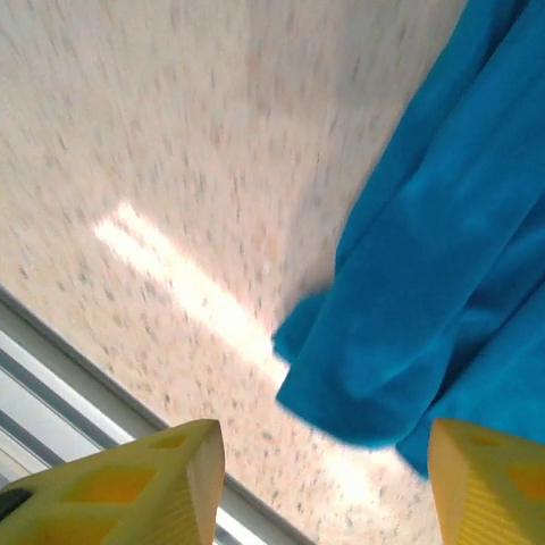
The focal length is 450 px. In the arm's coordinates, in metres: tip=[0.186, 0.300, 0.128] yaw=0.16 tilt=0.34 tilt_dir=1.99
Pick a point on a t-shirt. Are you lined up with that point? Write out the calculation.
T-shirt: at (352, 386)
Where the gripper would land: (345, 328)
Offset right in the image: about 0.003 m
Offset up in the image: about -0.025 m
Image right, in the arm's axes = (cos(yaw), sin(yaw)) = (cos(0.16), sin(0.16)) = (0.987, 0.159)
Image up, in the arm's axes = (-sin(yaw), cos(yaw)) = (-0.159, 0.987)
Move = offset right * image right + offset up * image up = 0.003 * (0.987, 0.159) + (-0.025) * (-0.159, 0.987) = (0.007, -0.024) m
Target = tip + move = (0.186, 0.300) + (0.007, -0.024) = (0.193, 0.276) m
Length of the move = sqrt(0.007^2 + (-0.024)^2) = 0.025 m
Lined up (within 0.02 m)? 0.025 >= 0.02, so no
